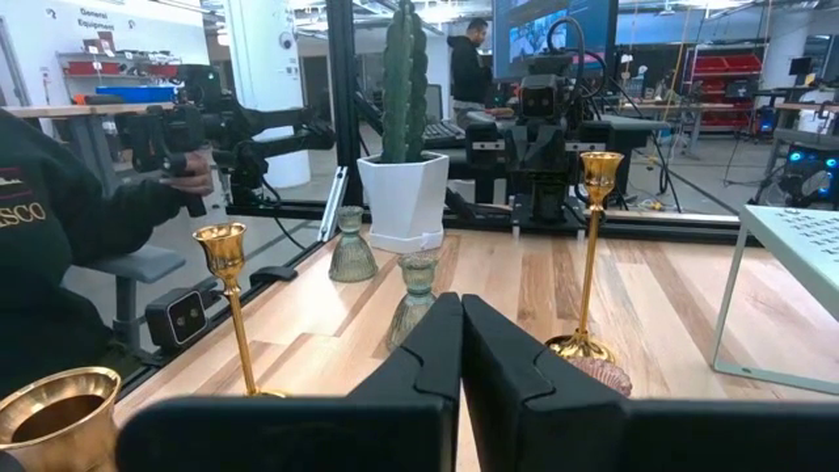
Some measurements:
From the jaws, how far left or right is the gold holder at (598, 172) (inches)? Leave out the unit. Count right as positive. Answer: 5.1
Tool tip moves 7.5 in along its heading. Still short of the gold holder at (598, 172) afterwards? True or false? Answer: true
